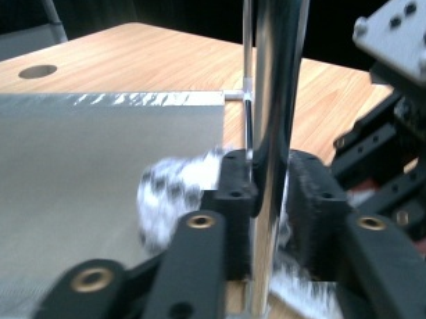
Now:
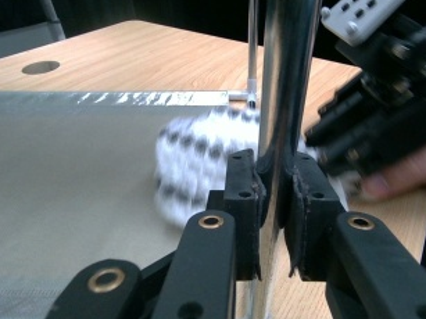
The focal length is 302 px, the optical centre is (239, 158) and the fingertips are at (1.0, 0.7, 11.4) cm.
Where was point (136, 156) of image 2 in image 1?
[134, 156]
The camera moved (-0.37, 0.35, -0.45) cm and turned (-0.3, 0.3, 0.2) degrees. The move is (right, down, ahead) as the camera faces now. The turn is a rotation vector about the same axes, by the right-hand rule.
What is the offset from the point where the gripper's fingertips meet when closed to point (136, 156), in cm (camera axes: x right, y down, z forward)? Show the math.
Same point in image 1: (134, 156)
Lens distortion: small
Without the rotation = (134, 156) rotated by (0.3, -0.3, -0.2) degrees = (132, 155)
Disparity in x = 132 − 136 = -4 px, too small to triangulate
Estimated depth ≈ 27.9 cm
Right of the camera = (x − centre x) × depth ÷ focal length = (136 − 239) × 27.9 ÷ 302 = -9.5 cm
Down from the camera = (y − centre y) × depth ÷ focal length = (156 − 158) × 27.9 ÷ 302 = -0.2 cm
Offset = (right, down, depth) − fingertips = (-9.5, -0.2, 27.9) − (1.0, 0.7, 11.4) = (-10.5, -0.9, 16.5) cm
Between the fingers? no
